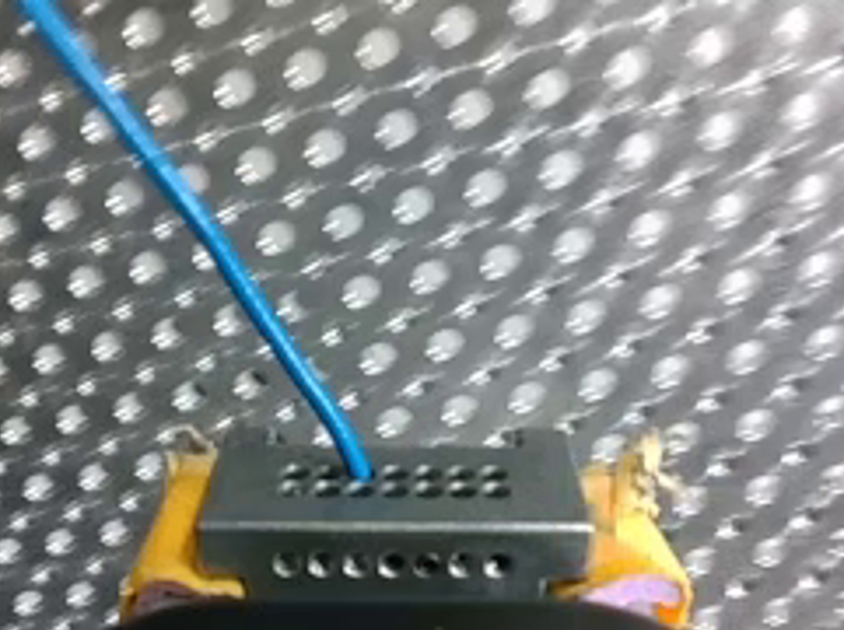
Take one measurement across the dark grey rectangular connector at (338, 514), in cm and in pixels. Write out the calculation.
Physical span ≈ 4.3 cm
Edge pixels: (204, 514), (586, 514)
Span in pixels = 586 − 204 = 382 px
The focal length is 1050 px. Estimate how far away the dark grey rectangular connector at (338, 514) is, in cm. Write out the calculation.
Distance from the camera = focal length × physical span ÷ span in pixels = 1050 × 4.3 ÷ 382 = 11.8 cm
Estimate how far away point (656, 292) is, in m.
0.280
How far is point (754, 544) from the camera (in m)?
0.304
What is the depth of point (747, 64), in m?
0.256
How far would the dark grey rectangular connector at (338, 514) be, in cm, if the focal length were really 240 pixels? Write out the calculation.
Distance from the camera = focal length × physical span ÷ span in pixels = 240 × 4.3 ÷ 382 = 2.7 cm
